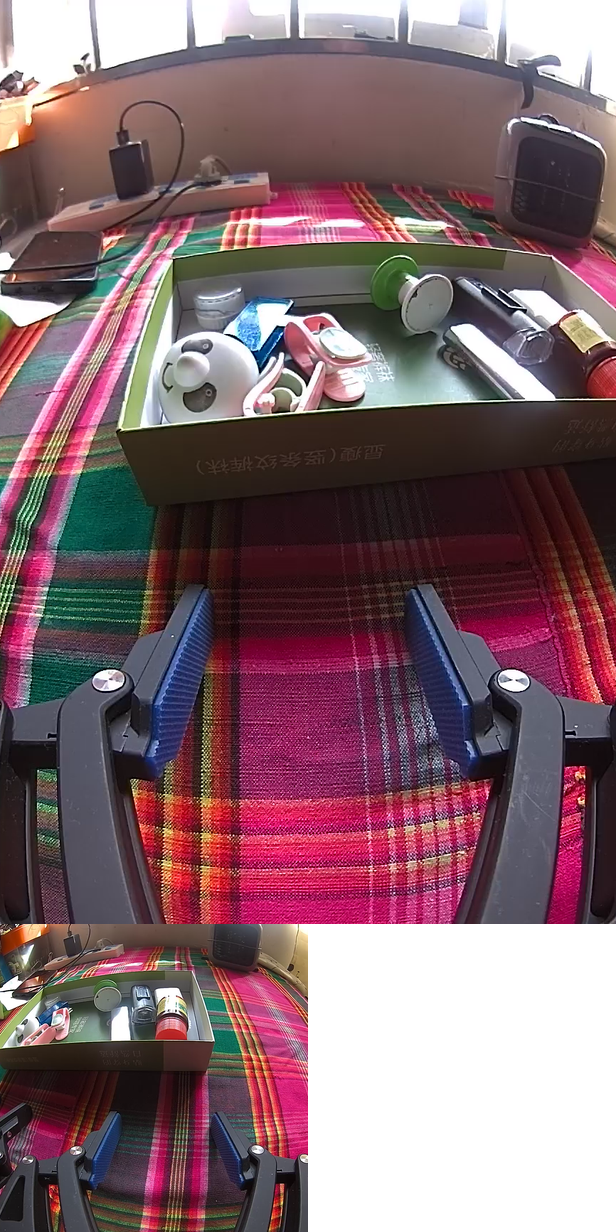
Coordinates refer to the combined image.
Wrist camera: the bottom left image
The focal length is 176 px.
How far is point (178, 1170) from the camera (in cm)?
10.1
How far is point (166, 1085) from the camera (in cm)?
14.2
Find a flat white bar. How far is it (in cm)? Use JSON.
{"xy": [120, 1026], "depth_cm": 17.0}
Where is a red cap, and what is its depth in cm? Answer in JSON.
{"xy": [171, 1030], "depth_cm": 13.9}
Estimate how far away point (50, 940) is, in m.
0.45
